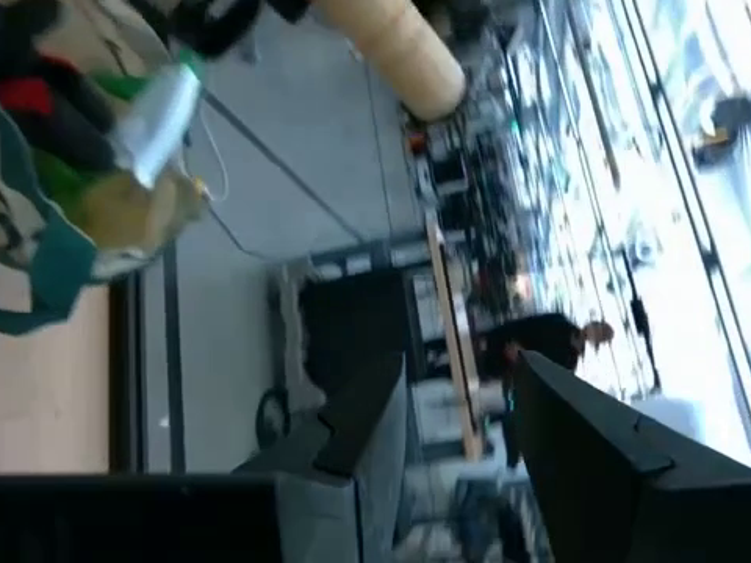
Quick sanity check: is the bag near (x=7, y=252) closer than 60cm to the end effector tips? (yes/no)
Answer:
yes
